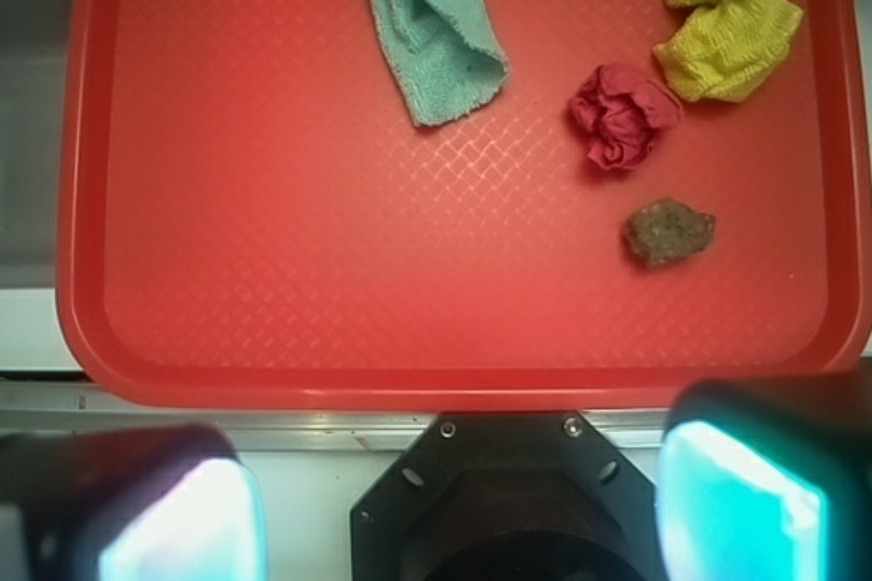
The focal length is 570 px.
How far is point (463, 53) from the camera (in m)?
0.283
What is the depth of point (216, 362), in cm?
28.1
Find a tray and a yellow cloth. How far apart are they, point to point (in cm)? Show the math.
Tray: at (286, 273), depth ~ 28.5 cm
Yellow cloth: at (730, 28), depth ~ 25.7 cm
Gap in the image plane ~ 24.3 cm
Depth gap = 28.5 - 25.7 = 2.8 cm
Straight-line distance = sqrt(gap in the image plane**2 + depth gap**2) = sqrt(24.3**2 + 2.8**2) = 24.5 cm
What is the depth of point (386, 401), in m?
0.272
